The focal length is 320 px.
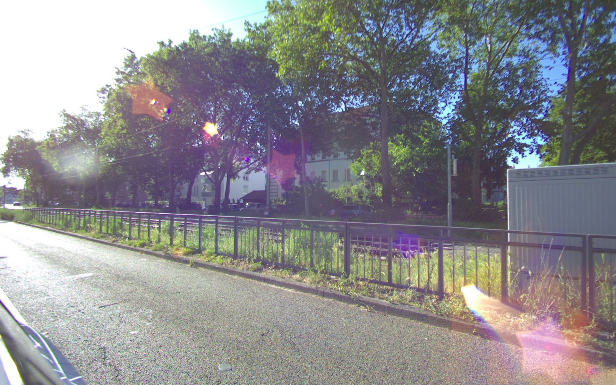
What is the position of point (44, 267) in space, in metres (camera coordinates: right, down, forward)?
(-5.73, 1.64, 7.09)

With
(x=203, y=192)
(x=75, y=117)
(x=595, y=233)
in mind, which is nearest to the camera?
(x=595, y=233)

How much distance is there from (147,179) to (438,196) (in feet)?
157

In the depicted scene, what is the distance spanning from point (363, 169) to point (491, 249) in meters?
36.0

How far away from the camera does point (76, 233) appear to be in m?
13.8

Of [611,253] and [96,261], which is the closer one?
[611,253]

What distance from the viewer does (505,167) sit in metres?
42.5

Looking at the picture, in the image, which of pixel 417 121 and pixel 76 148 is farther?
pixel 76 148

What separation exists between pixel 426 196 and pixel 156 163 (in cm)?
4424

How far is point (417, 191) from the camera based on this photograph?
37607mm

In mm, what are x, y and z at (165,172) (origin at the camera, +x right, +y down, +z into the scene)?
(-20153, -2752, 46706)

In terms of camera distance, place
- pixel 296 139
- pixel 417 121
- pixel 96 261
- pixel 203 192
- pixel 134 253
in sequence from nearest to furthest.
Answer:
1. pixel 96 261
2. pixel 134 253
3. pixel 417 121
4. pixel 296 139
5. pixel 203 192

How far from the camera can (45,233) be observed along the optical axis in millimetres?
15035

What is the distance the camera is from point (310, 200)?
29787 millimetres

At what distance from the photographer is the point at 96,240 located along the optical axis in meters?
11.2

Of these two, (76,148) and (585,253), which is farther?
(76,148)

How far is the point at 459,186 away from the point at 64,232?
37.0 metres

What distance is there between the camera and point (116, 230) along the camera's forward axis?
12340mm

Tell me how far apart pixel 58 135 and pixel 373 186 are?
5811 cm

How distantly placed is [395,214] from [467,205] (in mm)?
5465

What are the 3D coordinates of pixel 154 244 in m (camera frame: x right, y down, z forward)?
(-4.34, 1.52, 9.37)

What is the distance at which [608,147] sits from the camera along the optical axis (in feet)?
96.2

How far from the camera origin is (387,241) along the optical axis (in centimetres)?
1268
